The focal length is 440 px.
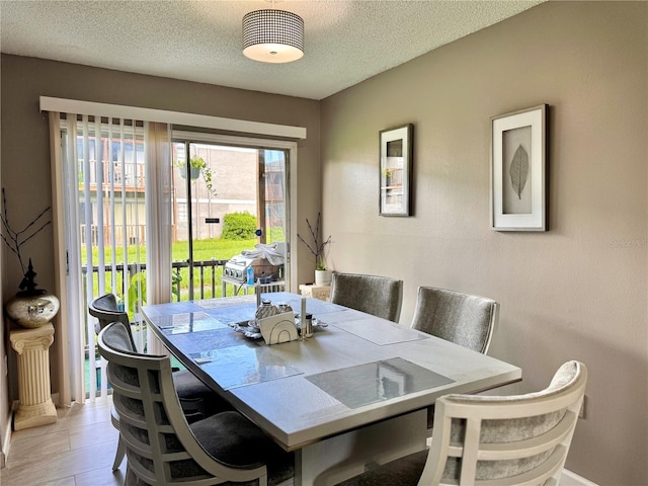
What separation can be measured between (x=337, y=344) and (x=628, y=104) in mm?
1687

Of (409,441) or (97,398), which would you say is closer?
(409,441)

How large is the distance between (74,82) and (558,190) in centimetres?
328

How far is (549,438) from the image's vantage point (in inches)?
44.2

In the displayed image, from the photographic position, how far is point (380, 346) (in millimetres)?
1910

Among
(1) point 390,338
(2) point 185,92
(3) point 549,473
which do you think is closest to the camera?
(3) point 549,473

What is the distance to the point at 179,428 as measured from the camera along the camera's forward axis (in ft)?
4.31

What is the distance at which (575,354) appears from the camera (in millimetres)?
2234

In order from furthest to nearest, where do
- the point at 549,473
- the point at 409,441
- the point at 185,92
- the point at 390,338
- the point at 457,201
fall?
the point at 185,92 → the point at 457,201 → the point at 390,338 → the point at 409,441 → the point at 549,473

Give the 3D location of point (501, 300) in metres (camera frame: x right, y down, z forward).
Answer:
(1.04, 0.34, 2.60)

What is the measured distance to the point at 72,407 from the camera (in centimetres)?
317

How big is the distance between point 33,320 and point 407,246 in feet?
8.39

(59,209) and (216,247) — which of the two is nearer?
(59,209)

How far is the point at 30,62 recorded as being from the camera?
3.08 meters

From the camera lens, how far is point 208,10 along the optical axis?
2.37m

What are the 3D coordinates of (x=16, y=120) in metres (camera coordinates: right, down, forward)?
(-2.12, -0.84, 3.05)

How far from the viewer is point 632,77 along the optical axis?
1.97 m

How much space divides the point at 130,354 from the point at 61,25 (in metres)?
2.23

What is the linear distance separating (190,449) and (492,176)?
2131 mm

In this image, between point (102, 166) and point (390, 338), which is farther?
point (102, 166)

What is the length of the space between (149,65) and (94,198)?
41.6 inches

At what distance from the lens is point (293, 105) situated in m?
4.13

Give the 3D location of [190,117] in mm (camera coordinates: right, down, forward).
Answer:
(-1059, -994, 3521)
